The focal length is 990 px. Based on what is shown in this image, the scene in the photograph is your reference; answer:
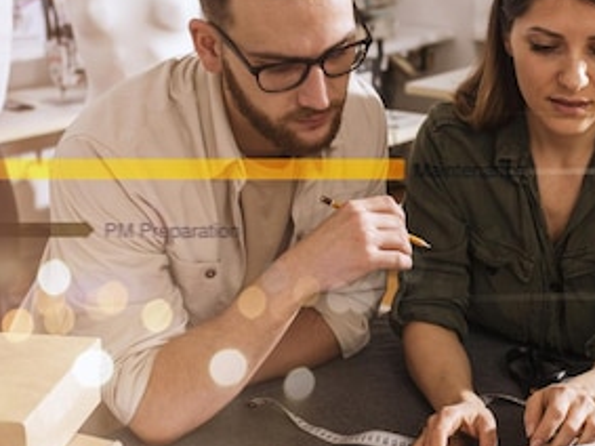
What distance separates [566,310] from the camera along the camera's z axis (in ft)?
3.85

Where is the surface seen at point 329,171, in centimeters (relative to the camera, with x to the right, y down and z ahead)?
(3, -5, 101)

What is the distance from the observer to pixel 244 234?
3.44ft

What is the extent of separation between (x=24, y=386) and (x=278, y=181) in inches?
16.1

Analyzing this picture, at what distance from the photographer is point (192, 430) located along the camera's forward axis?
0.95 m

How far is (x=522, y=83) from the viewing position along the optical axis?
110 centimetres

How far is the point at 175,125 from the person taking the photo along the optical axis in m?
1.00

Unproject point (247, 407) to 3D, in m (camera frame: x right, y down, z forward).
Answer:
(-0.05, 0.19, 1.01)

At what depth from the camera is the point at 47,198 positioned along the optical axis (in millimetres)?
1020

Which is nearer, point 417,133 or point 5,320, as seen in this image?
point 5,320

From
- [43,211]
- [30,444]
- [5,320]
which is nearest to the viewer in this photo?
[30,444]

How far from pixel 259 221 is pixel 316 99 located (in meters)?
0.19

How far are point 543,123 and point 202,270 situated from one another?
1.40 feet

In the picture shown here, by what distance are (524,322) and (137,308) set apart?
18.4 inches

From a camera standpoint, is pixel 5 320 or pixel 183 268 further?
pixel 183 268

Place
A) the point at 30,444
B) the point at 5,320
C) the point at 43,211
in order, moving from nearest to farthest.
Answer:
the point at 30,444
the point at 5,320
the point at 43,211

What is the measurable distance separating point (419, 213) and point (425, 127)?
10 centimetres

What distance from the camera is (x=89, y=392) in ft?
2.47

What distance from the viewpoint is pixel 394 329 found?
1173mm

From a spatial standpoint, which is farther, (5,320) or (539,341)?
(539,341)

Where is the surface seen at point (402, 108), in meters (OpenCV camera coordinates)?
(0.11, -0.12, 1.00)

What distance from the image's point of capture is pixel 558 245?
1.15 meters

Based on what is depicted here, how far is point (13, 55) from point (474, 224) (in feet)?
1.81
